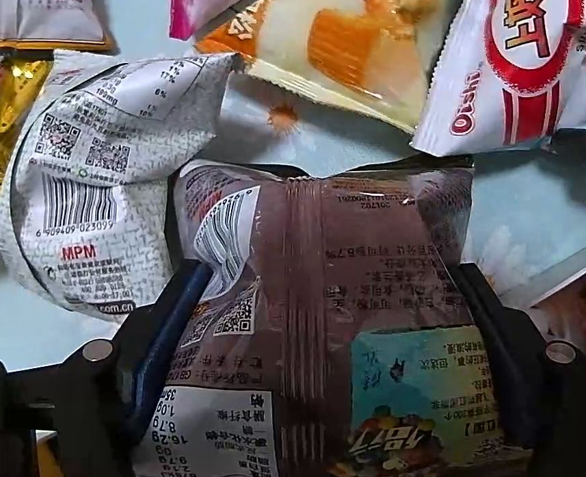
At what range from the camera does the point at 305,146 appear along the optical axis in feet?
0.584

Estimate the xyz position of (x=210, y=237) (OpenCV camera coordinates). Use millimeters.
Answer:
(-23, 0, 116)

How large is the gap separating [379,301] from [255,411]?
0.036m

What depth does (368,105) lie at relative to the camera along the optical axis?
148 mm

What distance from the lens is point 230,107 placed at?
7.20 inches

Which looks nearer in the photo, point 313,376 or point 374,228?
point 313,376

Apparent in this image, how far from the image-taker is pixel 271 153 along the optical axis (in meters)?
0.178

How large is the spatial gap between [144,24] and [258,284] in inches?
6.88

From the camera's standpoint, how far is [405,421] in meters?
0.075

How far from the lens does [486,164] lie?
17.0cm

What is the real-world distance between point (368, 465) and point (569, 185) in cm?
15.9

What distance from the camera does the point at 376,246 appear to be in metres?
0.101

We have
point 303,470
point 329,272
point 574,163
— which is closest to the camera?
point 303,470

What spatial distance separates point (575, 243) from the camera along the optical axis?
158mm

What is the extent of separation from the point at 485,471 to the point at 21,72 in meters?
0.238

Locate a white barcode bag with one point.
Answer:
[108,165]

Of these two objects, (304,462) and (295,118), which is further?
(295,118)

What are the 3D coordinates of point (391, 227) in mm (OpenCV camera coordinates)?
(25, -3, 105)

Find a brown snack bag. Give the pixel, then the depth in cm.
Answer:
(334, 329), 8.8 cm
